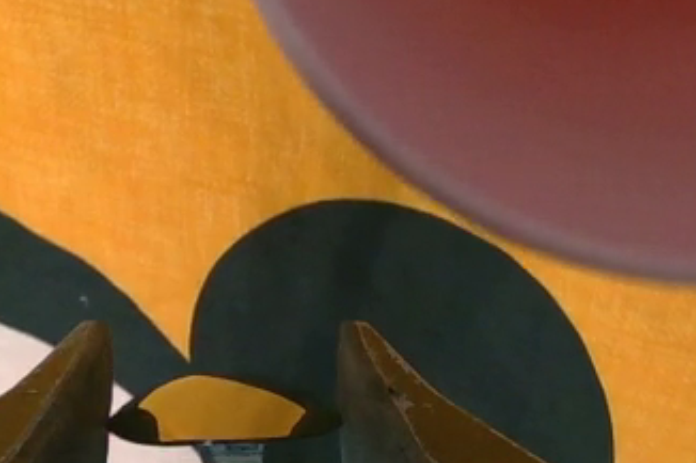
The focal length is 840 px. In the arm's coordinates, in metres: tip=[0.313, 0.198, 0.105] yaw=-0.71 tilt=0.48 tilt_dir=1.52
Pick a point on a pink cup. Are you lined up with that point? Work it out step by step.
Pink cup: at (669, 80)
Where the gripper would land: (332, 152)
Error right in the image ≈ 0.058 m
Error up in the image ≈ 0.058 m
Image right, in the arm's axes = (cos(yaw), sin(yaw)) = (cos(-0.71), sin(-0.71)) = (0.758, -0.652)
Image up, in the arm's axes = (-sin(yaw), cos(yaw)) = (0.652, 0.758)
Move = error right × image right + error up × image up = 0.058 × (0.758, -0.652) + 0.058 × (0.652, 0.758) = (0.082, 0.006) m
Target = tip + move = (0.313, 0.198) + (0.082, 0.006) = (0.395, 0.204) m
Length of the move = √(0.082² + 0.006²) = 0.082 m
Lined up (within 0.02 m)? 0.082 ≥ 0.02, so no
